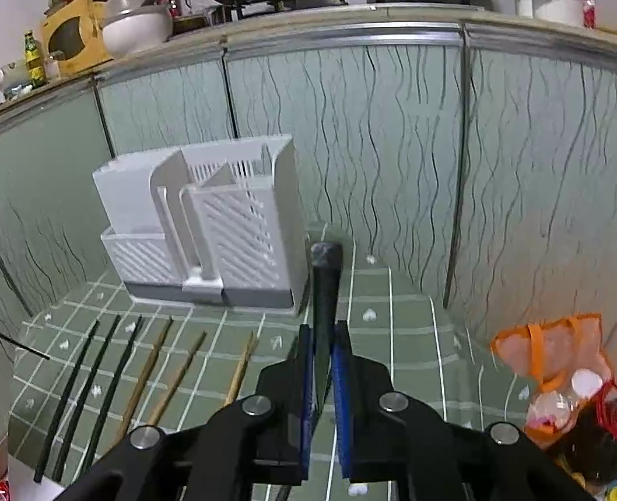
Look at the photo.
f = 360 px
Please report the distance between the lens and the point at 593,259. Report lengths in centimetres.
53.0 cm
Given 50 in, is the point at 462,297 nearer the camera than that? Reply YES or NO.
YES
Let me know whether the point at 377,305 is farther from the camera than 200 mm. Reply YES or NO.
YES
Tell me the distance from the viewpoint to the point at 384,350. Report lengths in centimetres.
35.4 cm
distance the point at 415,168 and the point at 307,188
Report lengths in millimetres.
227 mm
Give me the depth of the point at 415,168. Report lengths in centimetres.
60.8 cm
